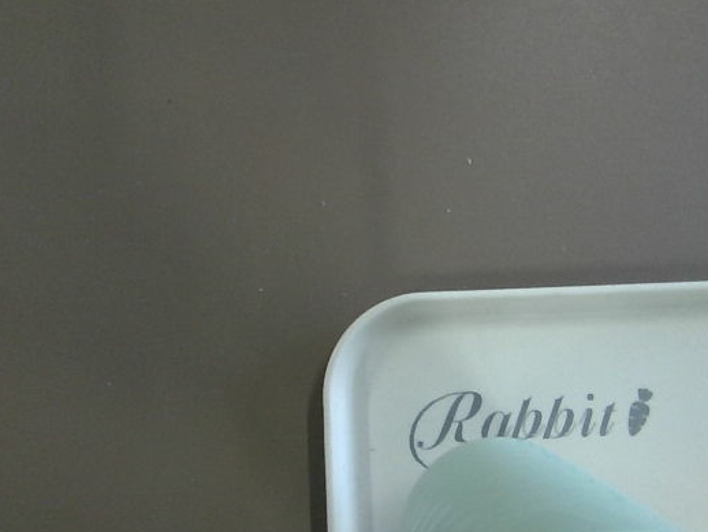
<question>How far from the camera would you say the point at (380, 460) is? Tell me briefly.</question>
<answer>Close to 22.4 cm.</answer>
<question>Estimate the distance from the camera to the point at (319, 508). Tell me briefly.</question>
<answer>Somewhere near 22.4 cm.</answer>
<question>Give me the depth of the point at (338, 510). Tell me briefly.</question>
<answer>Close to 21.5 cm.</answer>
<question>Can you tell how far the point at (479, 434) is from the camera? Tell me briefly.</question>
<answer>Maybe 22.5 cm.</answer>
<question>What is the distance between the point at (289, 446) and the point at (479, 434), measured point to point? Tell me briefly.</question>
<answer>Around 6.8 cm, point to point.</answer>
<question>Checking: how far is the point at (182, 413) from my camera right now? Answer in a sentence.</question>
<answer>It's roughly 22.7 cm from the lens.</answer>
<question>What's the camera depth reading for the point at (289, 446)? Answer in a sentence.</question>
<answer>It's roughly 22.6 cm from the lens.</answer>
